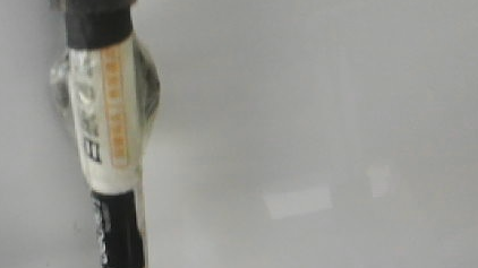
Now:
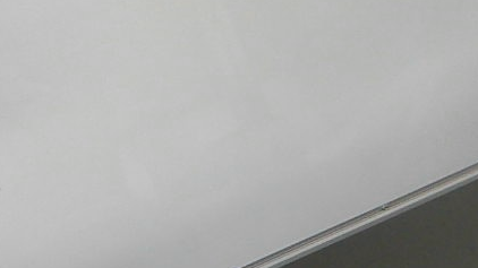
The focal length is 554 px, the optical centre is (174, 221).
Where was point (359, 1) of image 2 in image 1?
out of view
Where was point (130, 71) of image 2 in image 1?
[295, 242]
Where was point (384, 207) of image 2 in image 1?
out of view
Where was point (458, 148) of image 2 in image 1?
out of view
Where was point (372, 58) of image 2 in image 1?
out of view
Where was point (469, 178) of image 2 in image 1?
out of view
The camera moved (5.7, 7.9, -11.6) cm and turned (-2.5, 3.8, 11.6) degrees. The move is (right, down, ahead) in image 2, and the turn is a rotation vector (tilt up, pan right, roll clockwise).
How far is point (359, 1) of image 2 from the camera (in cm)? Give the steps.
In image 1: out of view, so can't triangulate
Estimated depth ≈ 34.4 cm
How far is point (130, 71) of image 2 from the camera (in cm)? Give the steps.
In image 1: (295, 242)
Lens distortion: small
Without the rotation = (295, 242) rotated by (2.5, -3.8, -11.6) degrees = (257, 197)
Shift in x = 257 − 130 = 127 px
Pixels from centre = 257 − 174 = 83 px
Depth = (focal length × move right − pixels from centre × move ahead) ÷ shift = (554 × 5.7 − 83 × (-11.6)) ÷ 127 = (3157.8 − (-962.8)) ÷ 127 = 4120.6 ÷ 127 = 32.4 cm
